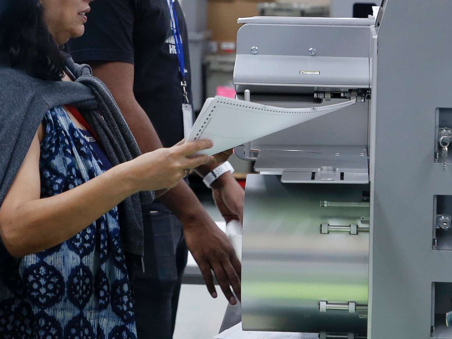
distance camera the ballot paper at pixel [249, 122]
Give it in meters. Digits only.

2.32

distance camera the blue lanyard
Give it in meters. Digits only.

3.08

distance camera the gray metal machine housing at pixel [398, 151]
Give it in meters. Digits only.

2.50

distance camera the spot at pixel [49, 268]
Give it in meters. Digits only.

2.41

distance camera the spot at pixel [125, 17]
Give it in meters. Digits only.

2.89

distance camera the spot at pixel [280, 75]
Give it in meters. Digits only.

2.63

How far does the camera sit from the spot at pixel [409, 99] (meters)? Digits only.

2.49

How much is the distance from the ballot paper at pixel [249, 122] to the gray metal machine housing at pixel [398, 151] (meters)? Digits only.

0.34

